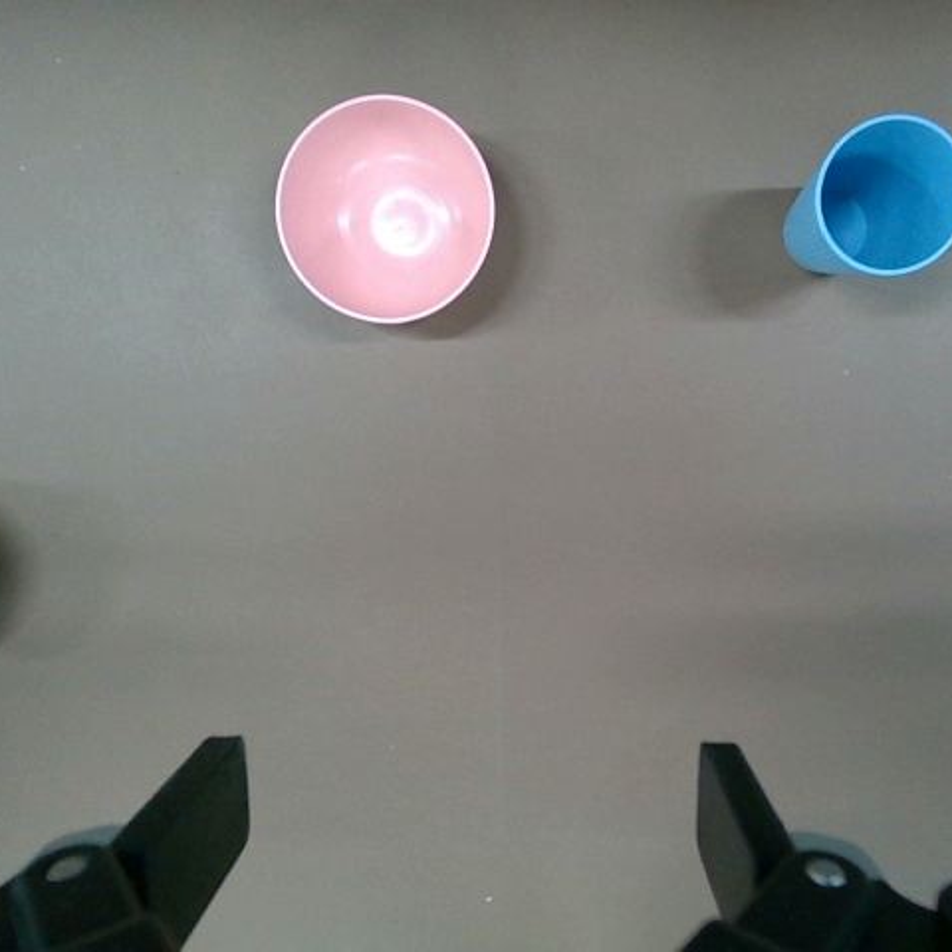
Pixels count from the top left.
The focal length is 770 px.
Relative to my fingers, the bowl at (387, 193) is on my left.
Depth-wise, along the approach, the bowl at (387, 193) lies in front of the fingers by 37 centimeters.
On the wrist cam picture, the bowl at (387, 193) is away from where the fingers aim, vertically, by 21 centimeters up.
